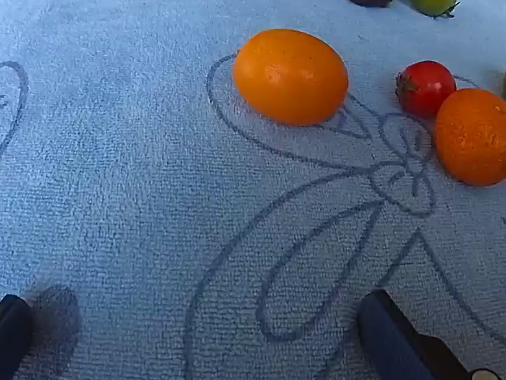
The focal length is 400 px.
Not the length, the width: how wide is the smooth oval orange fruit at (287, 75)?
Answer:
43 mm wide.
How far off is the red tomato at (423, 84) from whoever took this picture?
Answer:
That's 145 mm.
